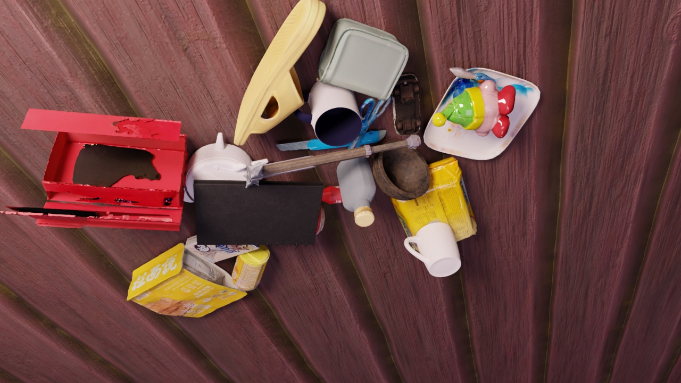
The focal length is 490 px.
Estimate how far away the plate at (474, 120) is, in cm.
92.4
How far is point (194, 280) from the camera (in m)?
1.088
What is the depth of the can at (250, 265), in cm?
109.7
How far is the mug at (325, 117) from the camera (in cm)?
82.2
